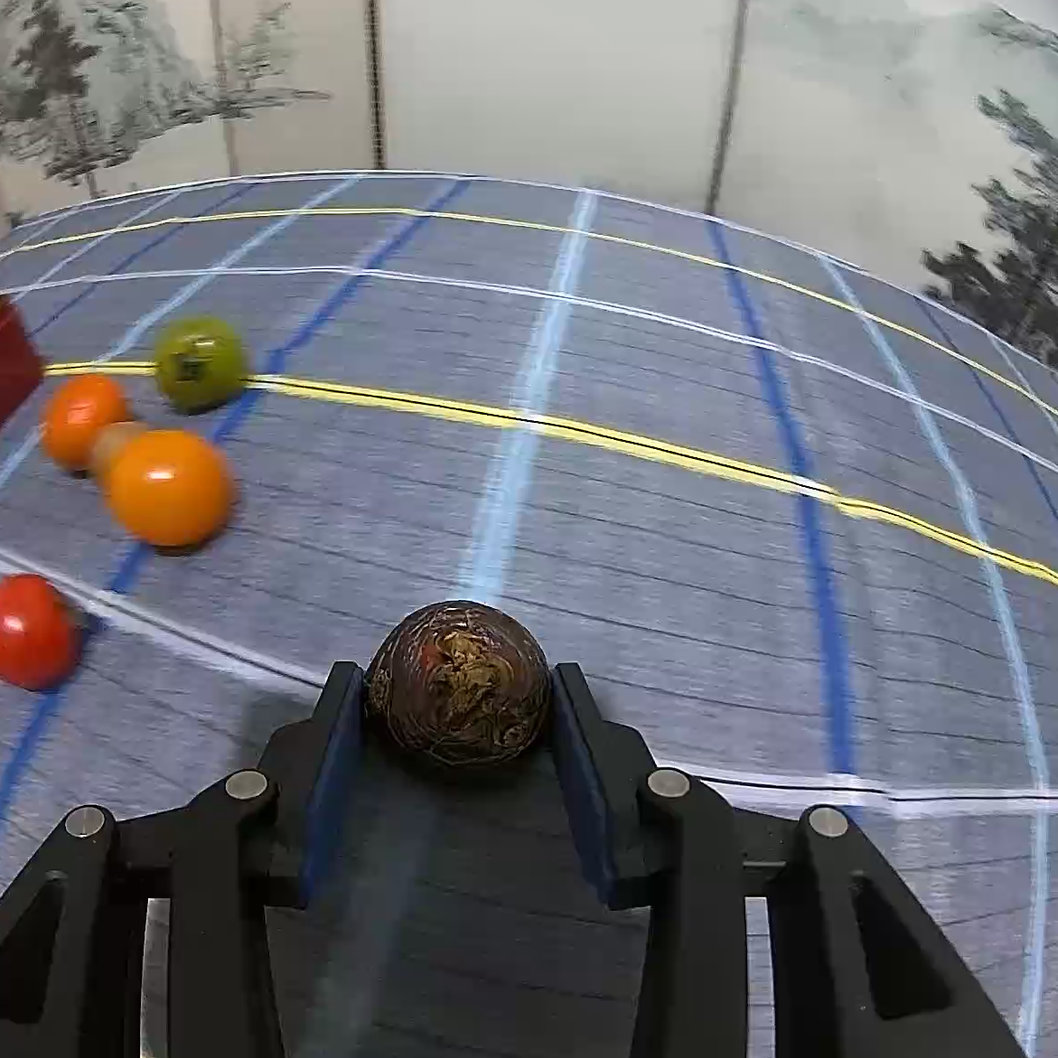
<question>For my lab report, what is the width of the dark brown fruit at (460,674)? Report lengths in inches.</question>
<answer>around 1.4 inches</answer>
